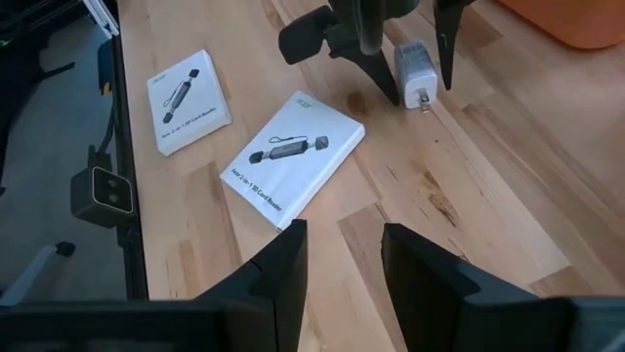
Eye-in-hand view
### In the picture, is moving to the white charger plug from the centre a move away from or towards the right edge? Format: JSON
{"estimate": "towards"}

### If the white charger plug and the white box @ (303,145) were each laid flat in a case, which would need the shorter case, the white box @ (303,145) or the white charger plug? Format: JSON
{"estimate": "the white charger plug"}

